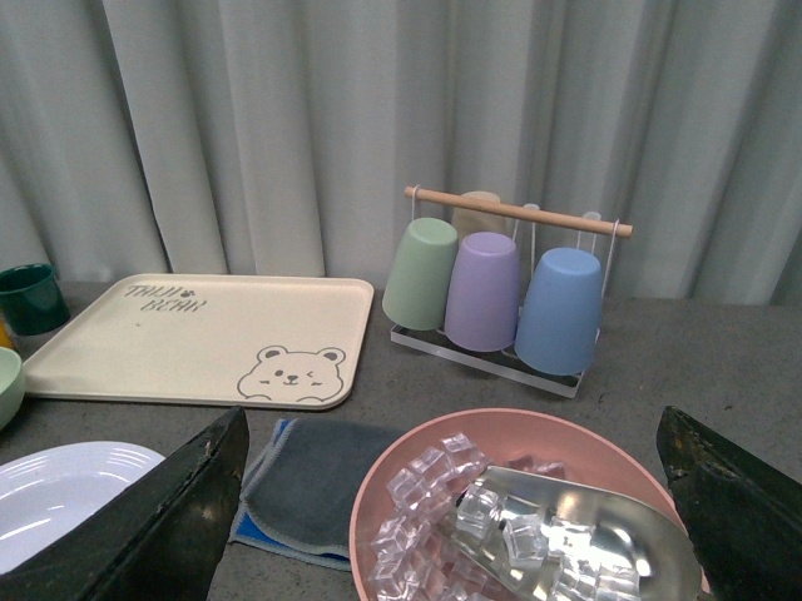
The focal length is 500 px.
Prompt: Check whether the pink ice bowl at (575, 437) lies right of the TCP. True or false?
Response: true

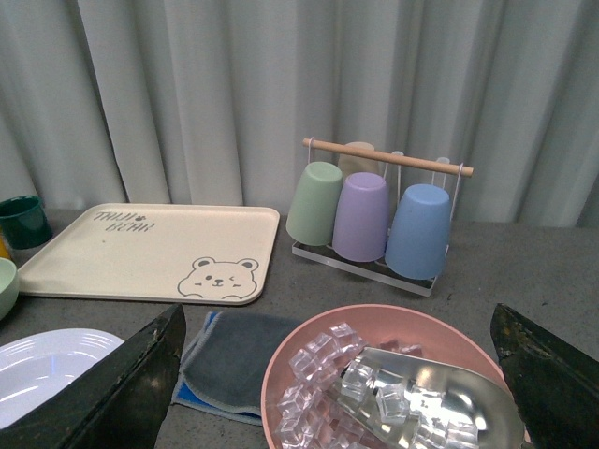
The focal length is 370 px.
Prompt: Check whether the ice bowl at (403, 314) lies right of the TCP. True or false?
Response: true

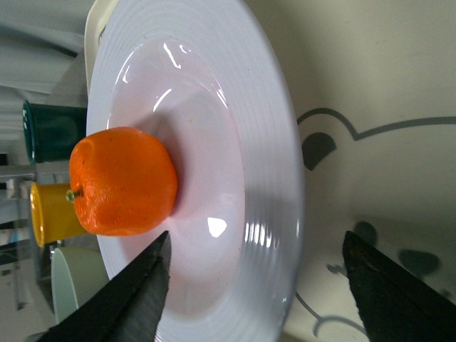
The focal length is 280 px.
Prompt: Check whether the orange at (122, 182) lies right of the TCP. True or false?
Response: false

